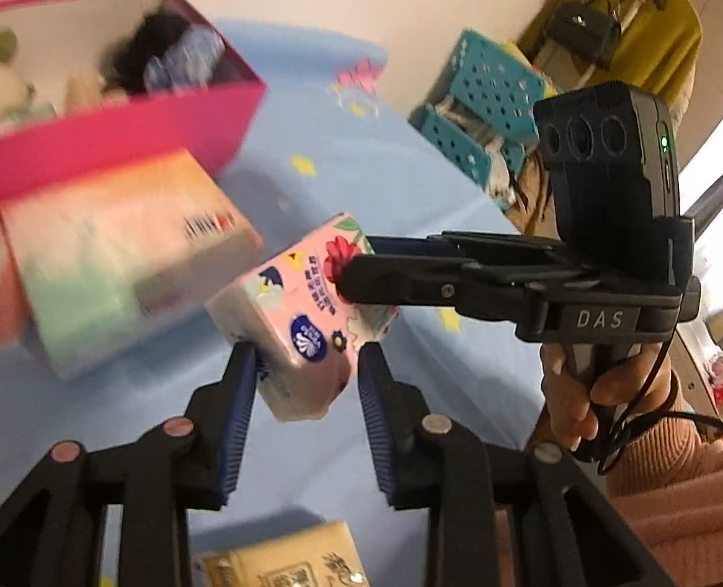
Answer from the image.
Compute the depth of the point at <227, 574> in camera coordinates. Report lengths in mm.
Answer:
122 mm.
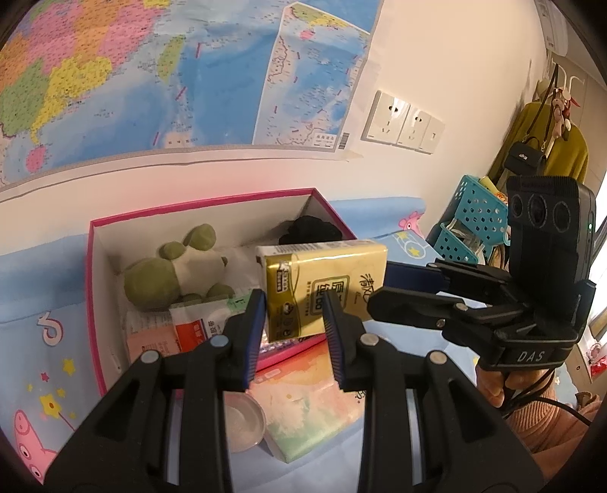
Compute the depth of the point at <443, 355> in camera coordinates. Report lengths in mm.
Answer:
62 mm.
